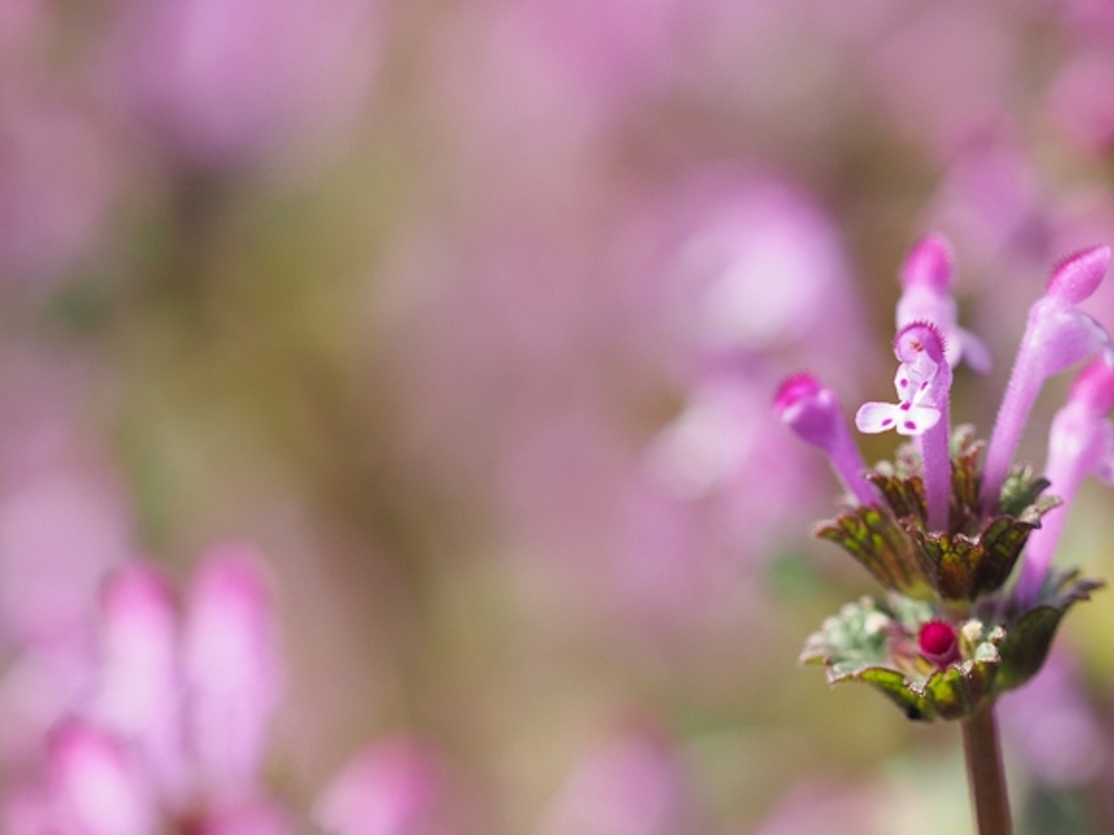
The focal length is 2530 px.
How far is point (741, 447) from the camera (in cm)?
20.5
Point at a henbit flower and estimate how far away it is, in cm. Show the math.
Position in the image: (1051, 356)
Edges: (982, 499), (1107, 247)
Apparent span = sqrt((1107 - 982)**2 + (499 - 247)**2) = 281 px
Actual span ~ 1.5 cm
Distance = focal length * actual span / apparent span = 2530 * 1.5 / 281 = 13.5 cm
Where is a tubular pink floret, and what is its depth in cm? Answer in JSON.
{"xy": [824, 430], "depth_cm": 13.2}
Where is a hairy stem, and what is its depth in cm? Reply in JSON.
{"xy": [989, 799], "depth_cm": 12.8}
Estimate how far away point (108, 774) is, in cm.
16.7
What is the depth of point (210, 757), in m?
0.177
